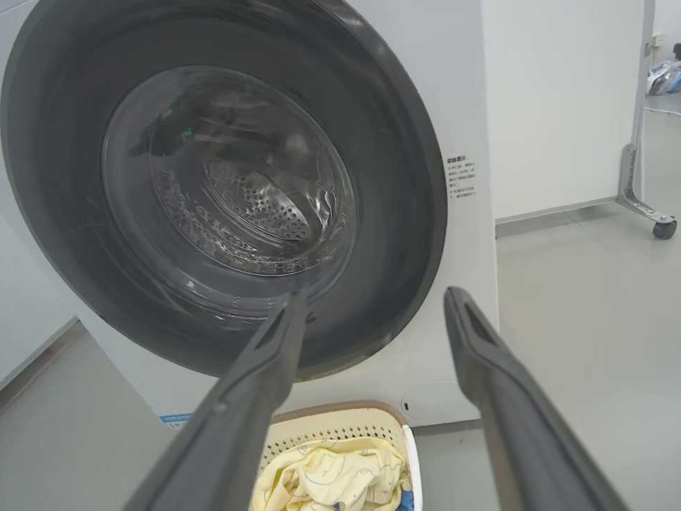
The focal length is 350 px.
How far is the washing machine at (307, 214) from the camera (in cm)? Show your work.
Actual size ≈ 55.9 cm
Edge pixels: (2, 214), (491, 214)
Size in pixels = 491 − 2 = 489 px
Depth = focal length × actual size ÷ size in pixels = 350 × 55.9 ÷ 489 = 40.0 cm
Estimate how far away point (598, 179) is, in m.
1.004
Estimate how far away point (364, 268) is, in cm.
39.2
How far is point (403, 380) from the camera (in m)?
0.514
